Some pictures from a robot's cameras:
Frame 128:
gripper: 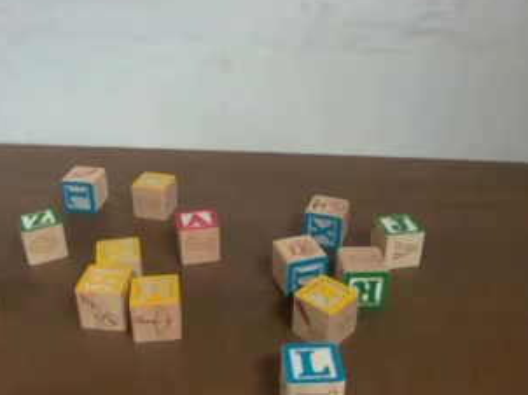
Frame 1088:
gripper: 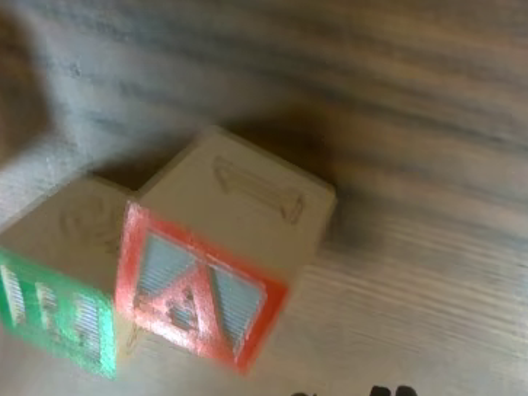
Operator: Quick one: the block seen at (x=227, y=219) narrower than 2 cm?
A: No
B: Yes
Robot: A
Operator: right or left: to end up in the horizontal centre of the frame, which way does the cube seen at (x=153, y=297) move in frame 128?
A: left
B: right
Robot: B
